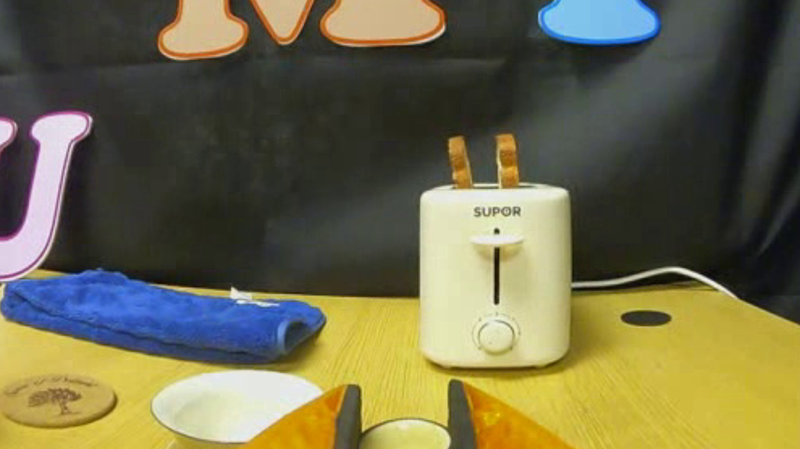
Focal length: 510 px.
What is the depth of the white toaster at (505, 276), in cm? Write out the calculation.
Actual span ≈ 12.9 cm
Edge pixels: (419, 276), (571, 276)
Span in the image = 571 − 419 = 152 px
Distance = focal length × actual span ÷ span in the image = 510 × 12.9 ÷ 152 = 43.3 cm
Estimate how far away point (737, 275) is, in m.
0.597
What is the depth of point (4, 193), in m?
0.680
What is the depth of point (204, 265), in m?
0.698
